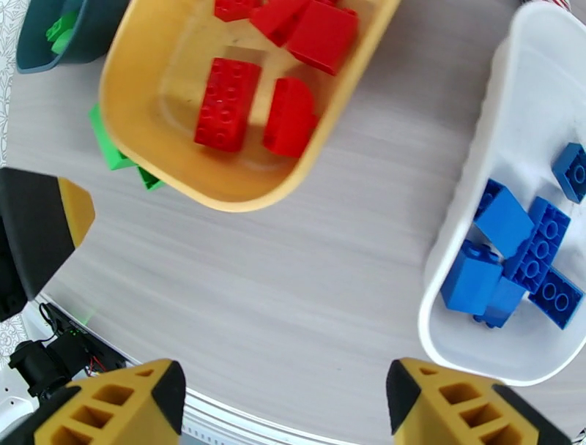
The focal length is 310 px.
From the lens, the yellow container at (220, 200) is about 16.7 cm away.
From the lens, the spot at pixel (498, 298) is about 18.4 cm away.
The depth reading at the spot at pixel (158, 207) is 25.9 cm.
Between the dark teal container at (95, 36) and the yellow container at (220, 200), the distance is 20.8 cm.
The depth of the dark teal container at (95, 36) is 18.9 cm.
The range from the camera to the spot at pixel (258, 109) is 20.7 cm.
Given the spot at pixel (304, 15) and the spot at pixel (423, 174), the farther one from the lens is the spot at pixel (423, 174).
